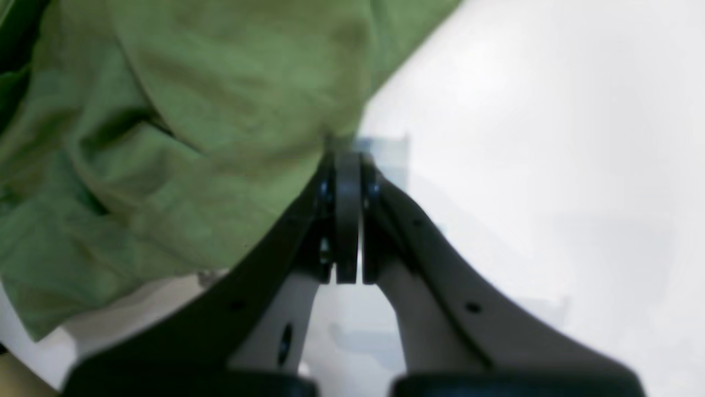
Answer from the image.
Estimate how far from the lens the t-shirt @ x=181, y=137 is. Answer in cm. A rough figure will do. Maybe 13 centimetres.
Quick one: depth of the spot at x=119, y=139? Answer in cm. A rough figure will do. It's roughly 15 centimetres from the lens.
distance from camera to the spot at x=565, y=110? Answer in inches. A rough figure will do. Roughly 4 inches.
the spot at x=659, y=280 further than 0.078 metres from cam Yep.
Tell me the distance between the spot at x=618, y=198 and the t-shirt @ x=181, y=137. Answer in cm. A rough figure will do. Best guess: 18 centimetres.
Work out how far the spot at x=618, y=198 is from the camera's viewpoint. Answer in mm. Looks like 113 millimetres.
